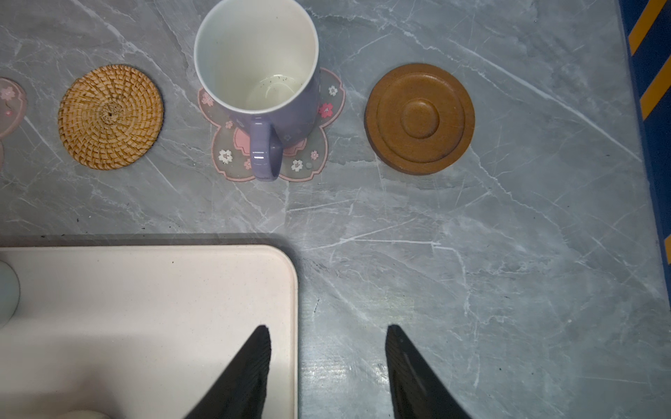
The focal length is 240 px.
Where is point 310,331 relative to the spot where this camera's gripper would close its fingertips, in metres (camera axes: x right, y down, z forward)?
(-0.015, 0.065, 0.131)

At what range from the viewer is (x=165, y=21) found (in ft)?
0.87

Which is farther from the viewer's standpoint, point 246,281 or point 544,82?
point 544,82

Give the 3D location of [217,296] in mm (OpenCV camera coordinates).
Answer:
(-105, 85, 227)

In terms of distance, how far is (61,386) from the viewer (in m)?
0.22

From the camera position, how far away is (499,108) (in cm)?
25.0

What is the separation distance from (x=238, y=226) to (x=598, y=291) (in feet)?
1.17

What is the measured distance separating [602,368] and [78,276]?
0.51 m

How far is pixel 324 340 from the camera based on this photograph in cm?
22.4

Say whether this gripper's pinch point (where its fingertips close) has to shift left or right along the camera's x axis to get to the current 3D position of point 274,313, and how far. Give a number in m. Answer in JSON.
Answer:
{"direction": "left", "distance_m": 0.049}

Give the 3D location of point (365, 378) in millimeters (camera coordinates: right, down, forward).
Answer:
(36, 154, 220)

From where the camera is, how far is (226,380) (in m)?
0.07

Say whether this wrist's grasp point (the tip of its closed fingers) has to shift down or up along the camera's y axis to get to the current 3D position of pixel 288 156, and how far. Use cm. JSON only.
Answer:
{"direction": "up", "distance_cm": 9.5}

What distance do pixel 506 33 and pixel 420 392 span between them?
345 millimetres

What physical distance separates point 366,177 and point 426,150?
6.5cm

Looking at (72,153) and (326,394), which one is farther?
(72,153)

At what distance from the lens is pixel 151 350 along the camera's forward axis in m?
0.22

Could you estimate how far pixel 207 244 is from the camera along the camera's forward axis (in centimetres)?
23.5

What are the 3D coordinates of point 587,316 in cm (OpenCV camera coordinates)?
(25.0, 10.2, 22.5)

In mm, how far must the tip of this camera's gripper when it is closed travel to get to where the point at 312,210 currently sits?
151

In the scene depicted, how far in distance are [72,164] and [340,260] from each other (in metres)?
0.29

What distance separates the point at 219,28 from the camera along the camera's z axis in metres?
0.17

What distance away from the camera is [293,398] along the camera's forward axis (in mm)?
214

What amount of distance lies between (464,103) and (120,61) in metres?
0.37

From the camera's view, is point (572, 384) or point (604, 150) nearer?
point (572, 384)
